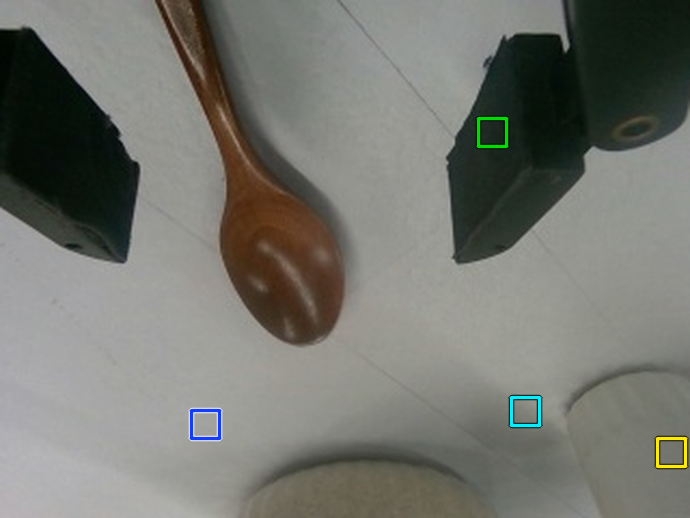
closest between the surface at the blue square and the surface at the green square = The surface at the green square.
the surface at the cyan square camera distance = 9.6 inches.
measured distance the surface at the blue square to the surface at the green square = 8.9 inches.
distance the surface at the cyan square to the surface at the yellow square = 2.6 inches.
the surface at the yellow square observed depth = 7.4 inches.
